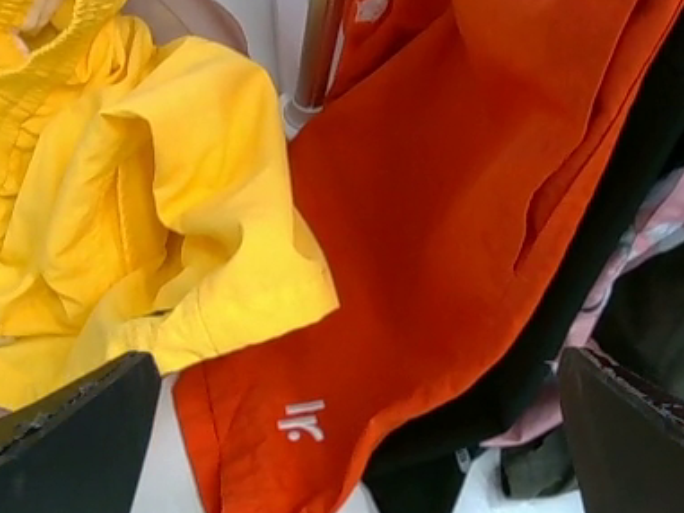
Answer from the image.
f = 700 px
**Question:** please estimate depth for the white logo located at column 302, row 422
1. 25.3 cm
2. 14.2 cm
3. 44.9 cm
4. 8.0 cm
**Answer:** 3. 44.9 cm

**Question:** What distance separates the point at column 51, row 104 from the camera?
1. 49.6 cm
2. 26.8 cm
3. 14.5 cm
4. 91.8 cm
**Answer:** 1. 49.6 cm

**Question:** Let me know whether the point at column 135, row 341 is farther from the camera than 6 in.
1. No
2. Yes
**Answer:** 2. Yes

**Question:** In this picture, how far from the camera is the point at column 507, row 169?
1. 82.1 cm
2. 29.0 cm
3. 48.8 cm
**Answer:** 2. 29.0 cm

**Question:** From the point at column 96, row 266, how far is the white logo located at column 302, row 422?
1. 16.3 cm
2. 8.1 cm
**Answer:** 1. 16.3 cm

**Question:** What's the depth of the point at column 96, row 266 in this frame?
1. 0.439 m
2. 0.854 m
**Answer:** 1. 0.439 m

